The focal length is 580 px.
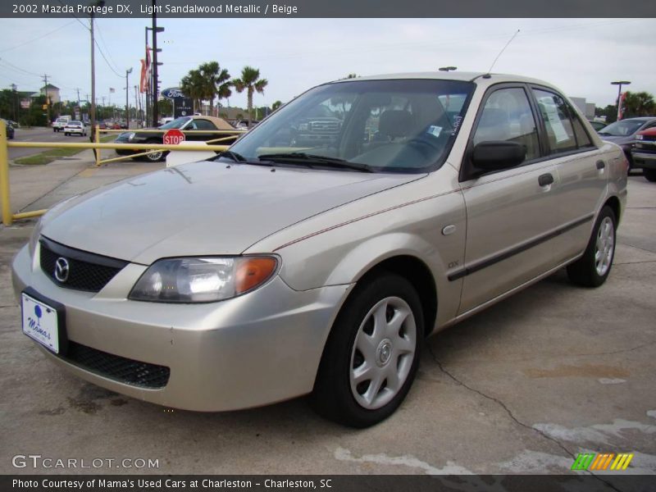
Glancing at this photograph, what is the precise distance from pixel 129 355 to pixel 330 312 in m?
0.75

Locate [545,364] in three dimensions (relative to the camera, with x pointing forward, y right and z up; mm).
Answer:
(3291, 1233, -671)

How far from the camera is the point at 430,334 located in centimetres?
294

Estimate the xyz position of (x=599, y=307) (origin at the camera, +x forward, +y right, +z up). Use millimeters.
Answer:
(4242, 1985, -452)

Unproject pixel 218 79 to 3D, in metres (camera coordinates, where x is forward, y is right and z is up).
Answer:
(59.94, -11.29, 17.21)

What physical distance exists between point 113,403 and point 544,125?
3.10m

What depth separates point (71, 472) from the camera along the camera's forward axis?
221 cm

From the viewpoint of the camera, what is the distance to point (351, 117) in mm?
3404

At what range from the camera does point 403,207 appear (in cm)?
261

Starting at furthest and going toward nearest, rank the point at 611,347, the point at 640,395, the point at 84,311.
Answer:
the point at 611,347, the point at 640,395, the point at 84,311

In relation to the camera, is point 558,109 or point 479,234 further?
point 558,109

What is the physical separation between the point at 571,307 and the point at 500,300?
44.6 inches

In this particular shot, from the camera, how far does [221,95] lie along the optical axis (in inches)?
2404

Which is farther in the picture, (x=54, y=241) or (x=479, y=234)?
(x=479, y=234)

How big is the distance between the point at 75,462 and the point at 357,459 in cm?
111

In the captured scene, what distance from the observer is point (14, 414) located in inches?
103

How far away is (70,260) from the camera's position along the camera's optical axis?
7.72ft

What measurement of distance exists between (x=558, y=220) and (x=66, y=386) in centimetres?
304

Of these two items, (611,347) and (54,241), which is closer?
(54,241)

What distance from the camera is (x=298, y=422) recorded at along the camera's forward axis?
2588 millimetres

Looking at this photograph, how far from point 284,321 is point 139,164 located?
16316 mm

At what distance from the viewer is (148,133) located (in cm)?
1808

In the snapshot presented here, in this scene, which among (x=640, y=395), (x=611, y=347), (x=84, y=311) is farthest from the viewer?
(x=611, y=347)
